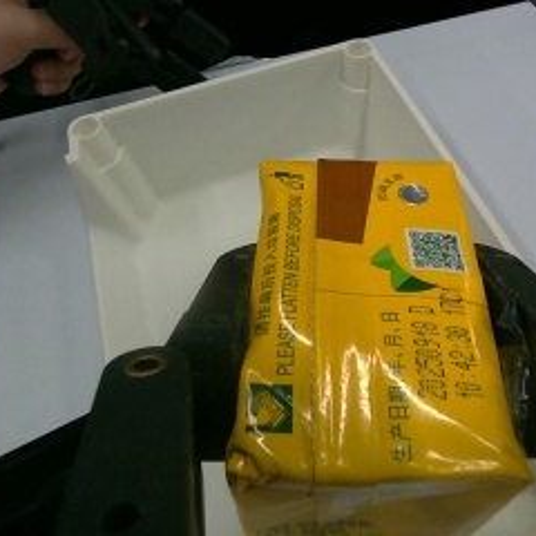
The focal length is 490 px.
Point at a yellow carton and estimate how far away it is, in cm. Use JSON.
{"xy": [374, 452], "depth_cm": 6.9}
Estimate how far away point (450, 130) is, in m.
0.376
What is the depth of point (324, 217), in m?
0.092
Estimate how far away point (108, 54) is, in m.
0.279
